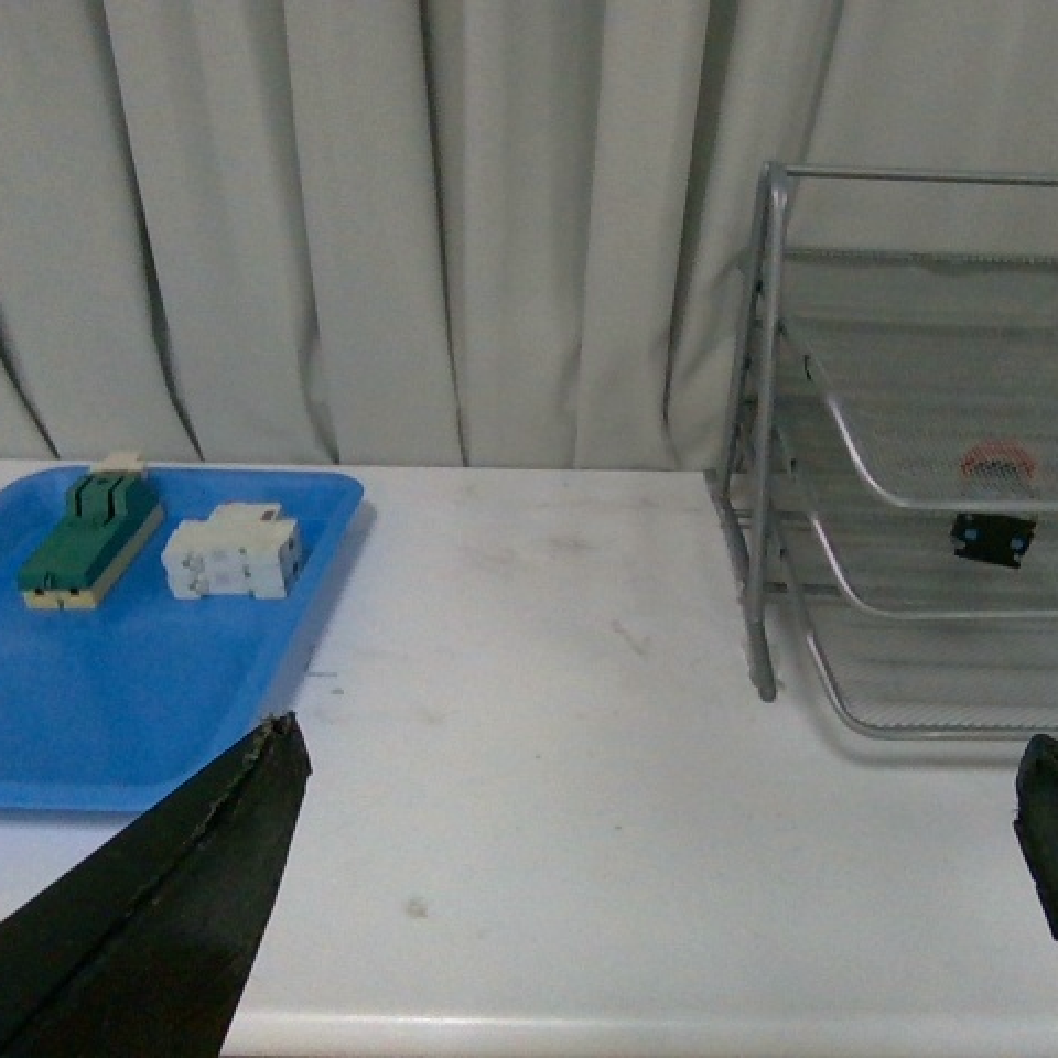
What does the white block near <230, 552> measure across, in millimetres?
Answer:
84 mm
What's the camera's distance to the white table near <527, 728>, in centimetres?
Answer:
47.5 cm
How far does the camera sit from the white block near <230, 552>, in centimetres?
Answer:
55.6 cm
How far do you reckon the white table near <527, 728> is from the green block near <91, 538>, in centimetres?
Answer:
32.6 cm
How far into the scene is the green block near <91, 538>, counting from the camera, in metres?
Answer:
0.576 m
